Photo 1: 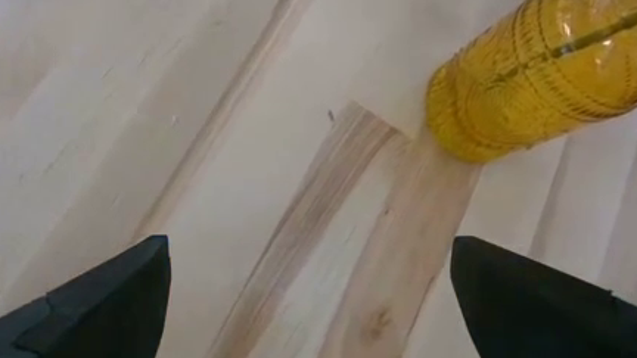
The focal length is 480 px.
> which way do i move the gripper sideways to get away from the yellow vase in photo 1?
left
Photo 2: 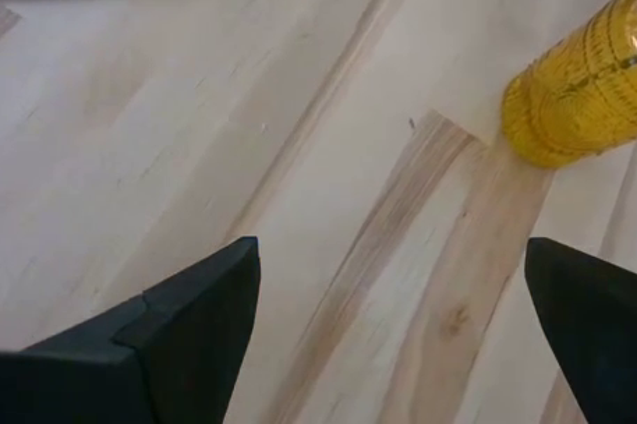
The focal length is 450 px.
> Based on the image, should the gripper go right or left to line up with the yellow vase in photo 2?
right
